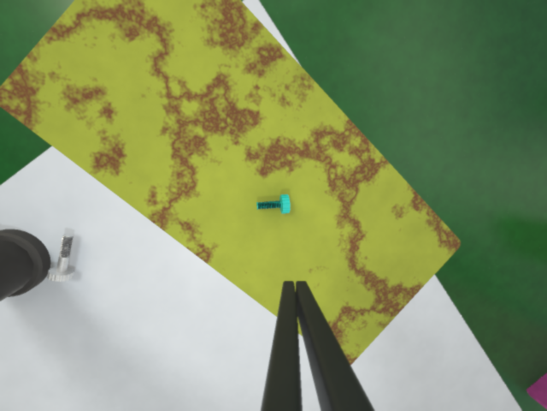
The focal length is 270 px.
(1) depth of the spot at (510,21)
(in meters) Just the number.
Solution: 1.174
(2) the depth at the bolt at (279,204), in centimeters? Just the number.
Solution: 40.2
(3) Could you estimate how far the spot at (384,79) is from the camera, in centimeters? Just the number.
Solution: 112.7
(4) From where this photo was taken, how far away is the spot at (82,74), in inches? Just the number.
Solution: 13.7
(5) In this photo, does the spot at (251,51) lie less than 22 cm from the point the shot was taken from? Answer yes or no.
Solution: no
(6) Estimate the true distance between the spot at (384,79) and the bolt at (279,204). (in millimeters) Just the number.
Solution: 1002
